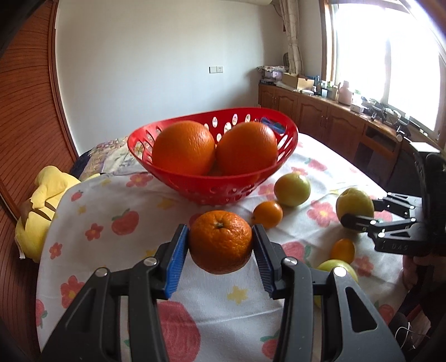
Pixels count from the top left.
In terms of depth, which comes first from the camera: the red basket at column 211, row 186 or the mandarin at column 220, row 242?
Answer: mandarin
How far off is the flowered cloth at column 139, row 211 from whoever took this picture (inches)? Digits only.
Answer: 9.6
Which lies at a shorter distance from the camera: the point at column 107, row 72 or the point at column 229, row 180?
Answer: point at column 229, row 180
Range to the point at column 266, row 177 (inches)? Digits only.
Answer: 7.4
